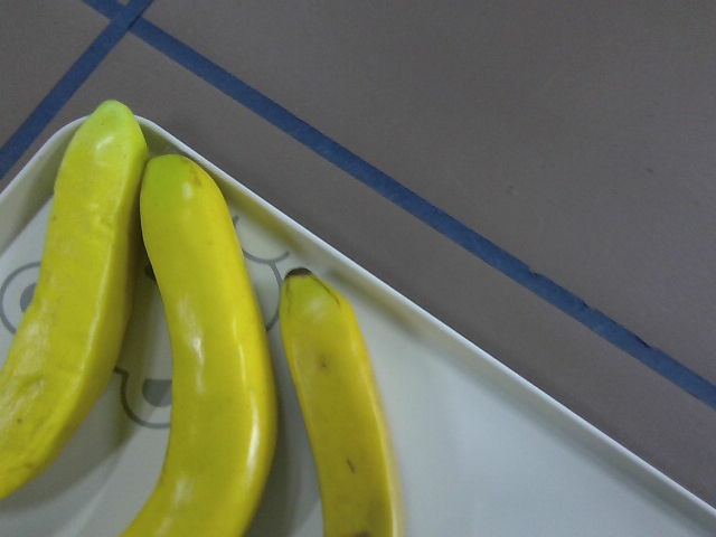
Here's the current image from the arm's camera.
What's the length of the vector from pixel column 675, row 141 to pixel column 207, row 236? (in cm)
Approx. 23.2 centimeters.
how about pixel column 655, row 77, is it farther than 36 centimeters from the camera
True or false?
False.
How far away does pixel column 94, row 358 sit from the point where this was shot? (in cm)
Approx. 20.3 centimeters.
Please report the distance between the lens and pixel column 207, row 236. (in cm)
Approx. 20.6 centimeters.
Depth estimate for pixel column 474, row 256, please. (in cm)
Approx. 24.6 centimeters.
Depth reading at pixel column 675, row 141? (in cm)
Approx. 26.1 centimeters.
